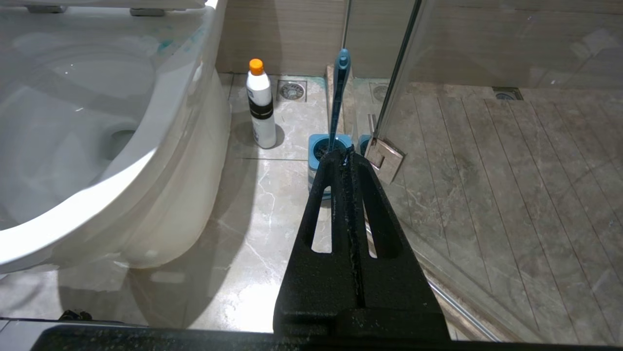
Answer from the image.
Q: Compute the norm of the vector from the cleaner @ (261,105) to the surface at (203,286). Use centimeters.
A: 43.6
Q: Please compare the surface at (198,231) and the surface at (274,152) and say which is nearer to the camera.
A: surface at (198,231)
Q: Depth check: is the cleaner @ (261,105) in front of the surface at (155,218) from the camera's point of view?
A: Nope
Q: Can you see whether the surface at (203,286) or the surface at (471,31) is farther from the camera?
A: surface at (203,286)
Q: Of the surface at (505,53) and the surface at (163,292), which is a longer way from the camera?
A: surface at (163,292)
